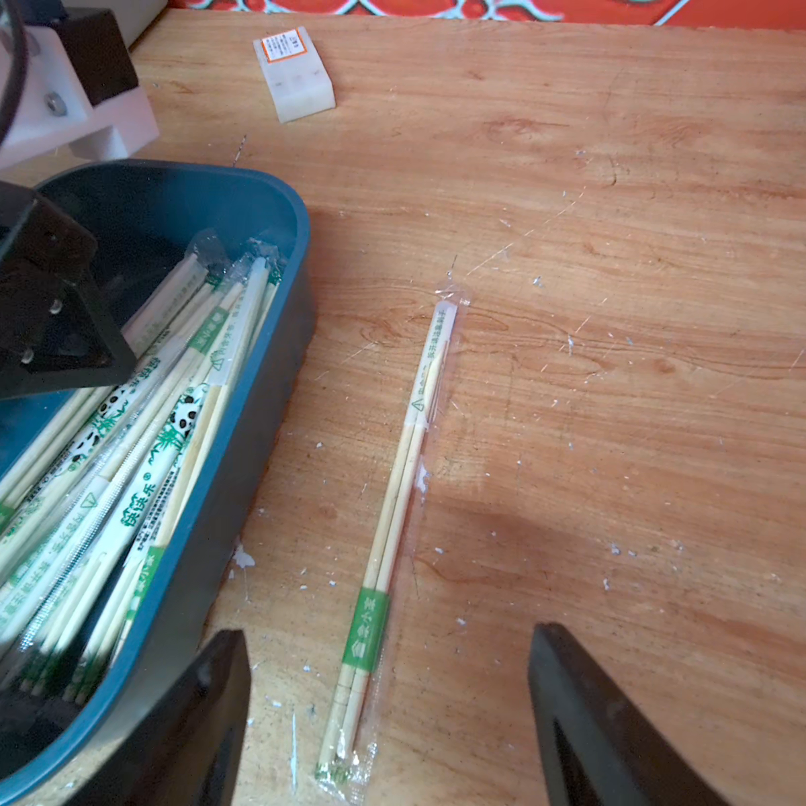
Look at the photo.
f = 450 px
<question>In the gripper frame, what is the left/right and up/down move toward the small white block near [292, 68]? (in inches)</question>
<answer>The gripper should go 3.3in left and 5.7in up.</answer>
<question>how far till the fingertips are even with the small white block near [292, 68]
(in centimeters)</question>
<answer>38.3cm more.</answer>
